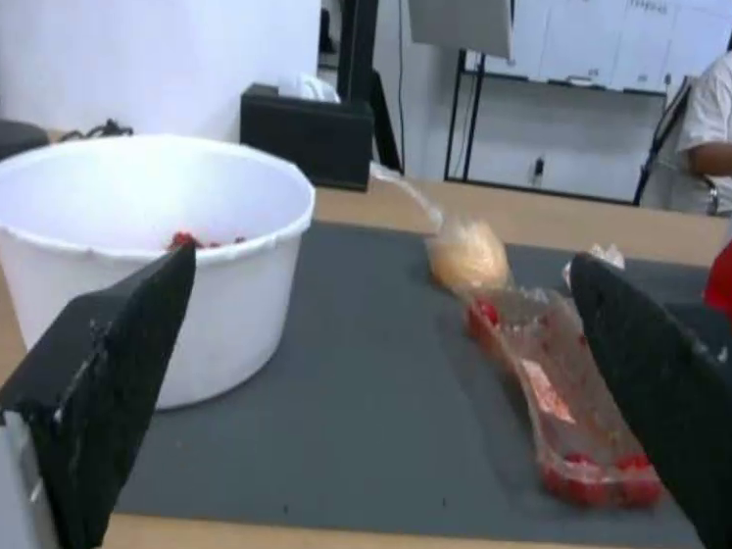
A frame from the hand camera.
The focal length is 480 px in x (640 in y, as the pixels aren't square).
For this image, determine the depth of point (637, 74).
Around 121.4in
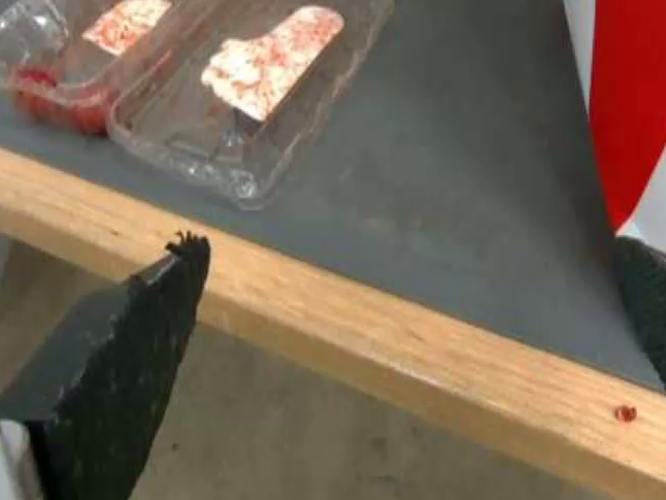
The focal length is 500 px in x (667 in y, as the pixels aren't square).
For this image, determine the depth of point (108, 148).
Around 12.6in
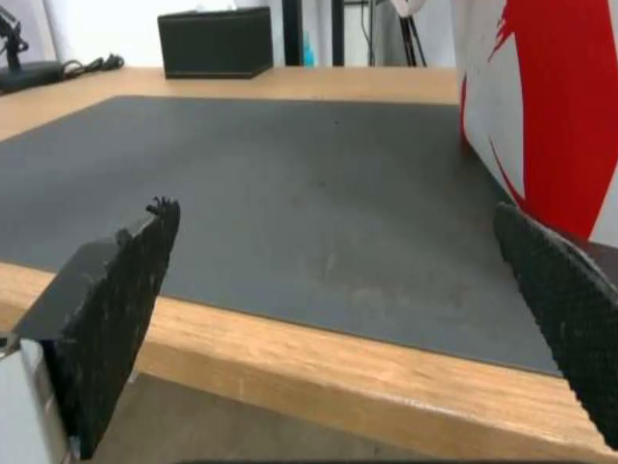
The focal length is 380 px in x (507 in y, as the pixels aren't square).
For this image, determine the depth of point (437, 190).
Around 13.1in
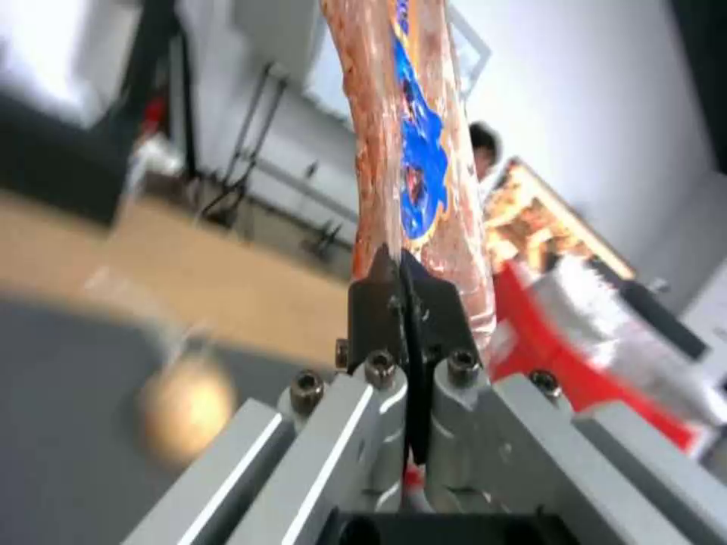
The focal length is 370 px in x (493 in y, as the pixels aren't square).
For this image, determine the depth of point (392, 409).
Around 3.6in
